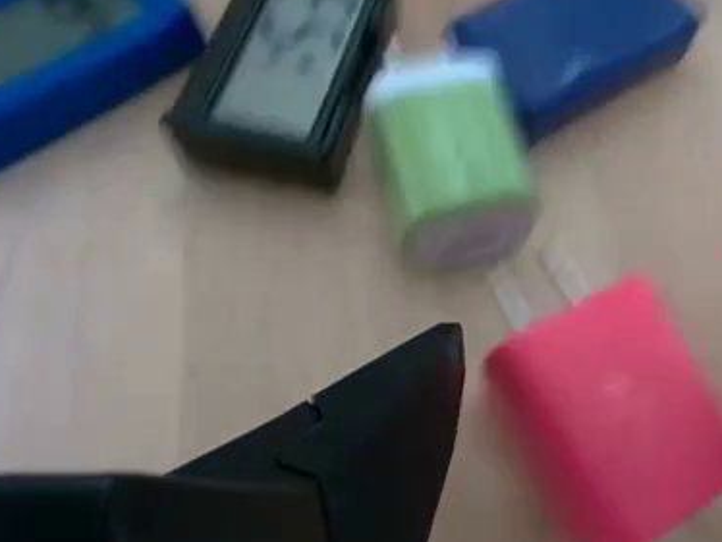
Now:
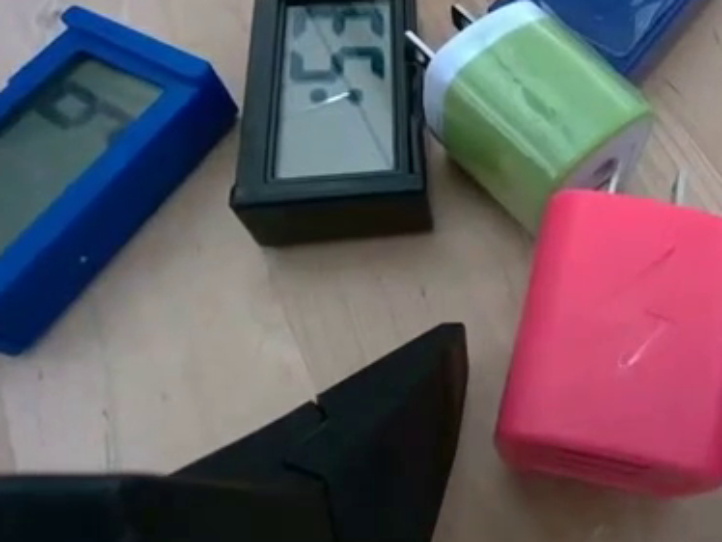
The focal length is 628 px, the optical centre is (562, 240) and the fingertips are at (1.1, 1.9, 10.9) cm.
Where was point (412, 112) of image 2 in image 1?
[350, 89]
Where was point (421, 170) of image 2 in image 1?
[333, 143]
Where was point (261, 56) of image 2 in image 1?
[239, 8]
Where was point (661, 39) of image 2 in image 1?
[588, 94]
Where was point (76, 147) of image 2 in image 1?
[55, 38]
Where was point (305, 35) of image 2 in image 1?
[286, 1]
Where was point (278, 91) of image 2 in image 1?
[242, 41]
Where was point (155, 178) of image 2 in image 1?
[115, 82]
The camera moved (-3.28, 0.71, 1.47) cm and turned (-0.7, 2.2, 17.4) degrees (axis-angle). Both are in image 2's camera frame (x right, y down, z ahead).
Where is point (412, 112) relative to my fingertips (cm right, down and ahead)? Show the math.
In image 1: (350, 89)
Lens distortion: small
With the camera's turn undone = (350, 89) rotated by (0.7, -2.2, -17.4) degrees = (285, 154)
Parallax in x = 285 - 412 = -127 px
Pixels from centre = 285 - 562 = -277 px
Depth = (focal length × move right - pixels from centre × move ahead) / parallax = (628 × (-3.28) - (-277) × 1.47) / (-127) = (-2059.84 - (-407.19)) / (-127) = -1652.65 / (-127) = 13.0 cm
Right of the camera = (x - centre x) × depth / focal length = (412 - 562) × 13.0 / 628 = -3.1 cm
Down from the camera = (y - centre y) × depth / focal length = (112 - 240) × 13.0 / 628 = -2.6 cm
From the fingertips = (right, down, depth) - fingertips = (-3.1, -2.6, 13.0) - (1.1, 1.9, 10.9) = (-4.2, -4.5, 2.1) cm
Between the fingers? no
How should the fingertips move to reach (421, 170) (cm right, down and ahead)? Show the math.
In image 1: (333, 143)
Lens distortion: small
With the camera's turn undone = (333, 143) rotated by (0.7, -2.2, -17.4) degrees = (285, 212)
Parallax in x = 285 - 421 = -136 px
Pixels from centre = 285 - 562 = -277 px
Depth = (focal length × move right - pixels from centre × move ahead) / parallax = (628 × (-3.28) - (-277) × 1.47) / (-136) = (-2059.84 - (-407.19)) / (-136) = -1652.65 / (-136) = 12.2 cm
Right of the camera = (x - centre x) × depth / focal length = (421 - 562) × 12.2 / 628 = -2.7 cm
Down from the camera = (y - centre y) × depth / focal length = (170 - 240) × 12.2 / 628 = -1.4 cm
From the fingertips = (right, down, depth) - fingertips = (-2.7, -1.4, 12.2) - (1.1, 1.9, 10.9) = (-3.8, -3.3, 1.3) cm
Between the fingers? no
